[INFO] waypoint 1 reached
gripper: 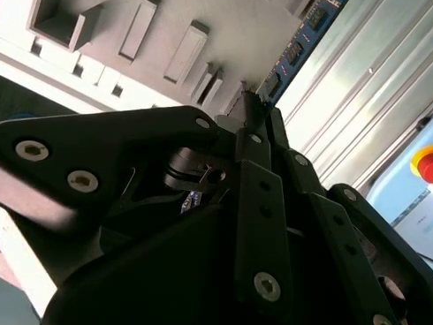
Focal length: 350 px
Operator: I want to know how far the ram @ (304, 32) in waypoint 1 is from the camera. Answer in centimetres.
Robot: 14.7 centimeters
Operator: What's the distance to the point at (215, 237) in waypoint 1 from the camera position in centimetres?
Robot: 8.2 centimeters
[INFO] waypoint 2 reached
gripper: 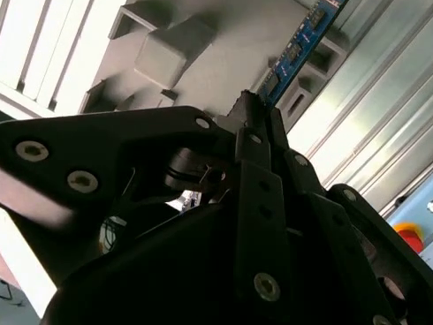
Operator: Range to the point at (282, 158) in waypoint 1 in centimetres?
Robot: 13.4 centimeters
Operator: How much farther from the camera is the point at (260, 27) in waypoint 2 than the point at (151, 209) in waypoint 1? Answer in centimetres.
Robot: 22.0 centimeters
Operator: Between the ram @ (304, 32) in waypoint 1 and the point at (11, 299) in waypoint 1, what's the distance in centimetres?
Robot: 189.7 centimeters
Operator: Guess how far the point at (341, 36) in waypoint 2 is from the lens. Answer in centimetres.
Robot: 32.5 centimeters
